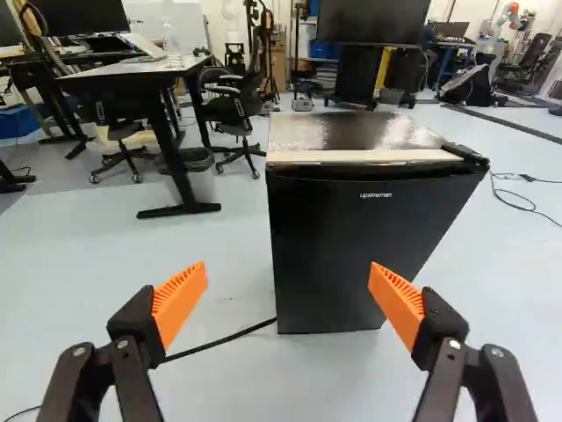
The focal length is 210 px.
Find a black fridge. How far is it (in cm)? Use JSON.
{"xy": [367, 188], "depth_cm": 44.1}
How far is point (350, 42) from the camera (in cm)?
285.9
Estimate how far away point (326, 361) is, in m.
0.833
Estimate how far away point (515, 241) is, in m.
1.390
